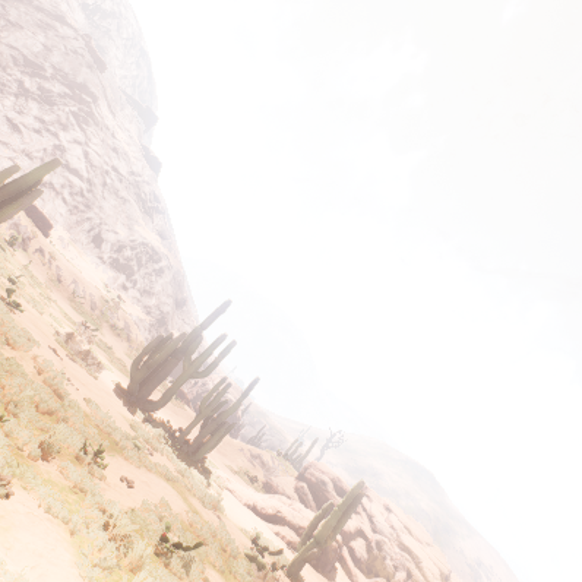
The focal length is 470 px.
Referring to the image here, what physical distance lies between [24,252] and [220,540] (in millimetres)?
21502

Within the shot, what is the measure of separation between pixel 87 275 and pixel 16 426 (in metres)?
35.1

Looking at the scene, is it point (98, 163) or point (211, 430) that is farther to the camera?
point (98, 163)

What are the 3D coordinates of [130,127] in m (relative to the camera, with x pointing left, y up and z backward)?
(21.68, 22.99, -65.26)

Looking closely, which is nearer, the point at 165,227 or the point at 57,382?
the point at 57,382

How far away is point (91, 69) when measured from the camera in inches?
2222

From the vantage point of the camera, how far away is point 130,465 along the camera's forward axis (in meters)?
11.9

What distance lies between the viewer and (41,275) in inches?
1110

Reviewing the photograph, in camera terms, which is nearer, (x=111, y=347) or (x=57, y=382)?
(x=57, y=382)

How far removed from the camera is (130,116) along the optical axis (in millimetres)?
67254

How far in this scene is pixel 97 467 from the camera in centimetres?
992

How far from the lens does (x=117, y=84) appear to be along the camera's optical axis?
70.3 metres

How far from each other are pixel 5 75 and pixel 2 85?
1.61 meters

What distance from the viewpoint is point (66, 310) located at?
27614 mm

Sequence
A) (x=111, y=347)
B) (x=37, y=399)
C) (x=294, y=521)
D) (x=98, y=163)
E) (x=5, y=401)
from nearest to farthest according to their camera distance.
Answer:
(x=5, y=401) < (x=37, y=399) < (x=294, y=521) < (x=111, y=347) < (x=98, y=163)

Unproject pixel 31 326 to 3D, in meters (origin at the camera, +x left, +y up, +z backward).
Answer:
(7.86, -0.91, -15.85)

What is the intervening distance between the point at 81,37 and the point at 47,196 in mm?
29080

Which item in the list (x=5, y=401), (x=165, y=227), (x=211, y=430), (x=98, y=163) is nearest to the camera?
(x=5, y=401)

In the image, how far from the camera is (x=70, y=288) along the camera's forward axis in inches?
1222

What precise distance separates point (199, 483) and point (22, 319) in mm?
7434

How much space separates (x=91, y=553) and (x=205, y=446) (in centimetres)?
1251

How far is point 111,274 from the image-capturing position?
47.6 metres

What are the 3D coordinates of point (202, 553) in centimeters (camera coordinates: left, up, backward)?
(168, -520, -1061)
